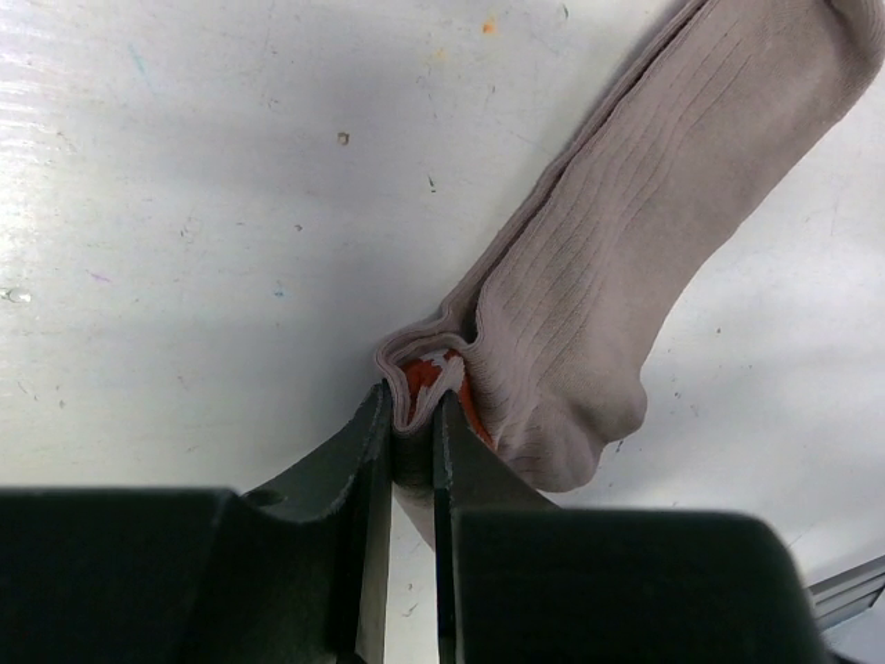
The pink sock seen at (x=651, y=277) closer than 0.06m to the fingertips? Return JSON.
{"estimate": false}
